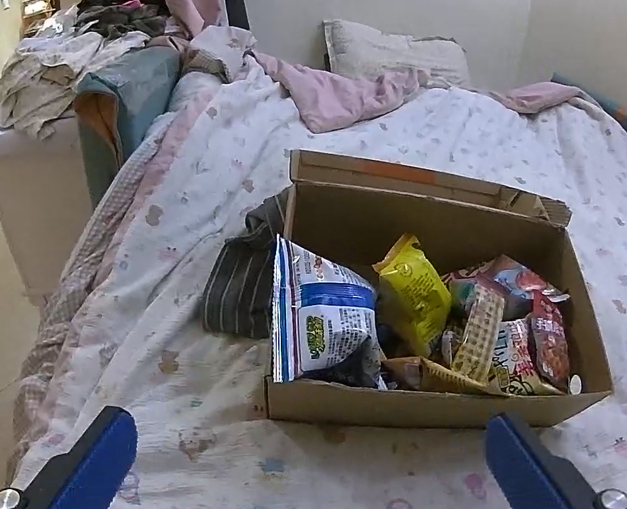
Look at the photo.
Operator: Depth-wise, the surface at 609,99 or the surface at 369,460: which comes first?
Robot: the surface at 369,460
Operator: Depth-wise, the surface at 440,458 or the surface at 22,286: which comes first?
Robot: the surface at 440,458
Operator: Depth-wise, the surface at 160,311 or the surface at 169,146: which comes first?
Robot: the surface at 160,311
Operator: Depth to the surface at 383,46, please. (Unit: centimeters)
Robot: 149.0 centimetres
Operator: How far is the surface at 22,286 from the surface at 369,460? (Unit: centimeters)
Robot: 127.4 centimetres
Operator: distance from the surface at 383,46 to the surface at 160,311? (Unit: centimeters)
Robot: 148.0 centimetres
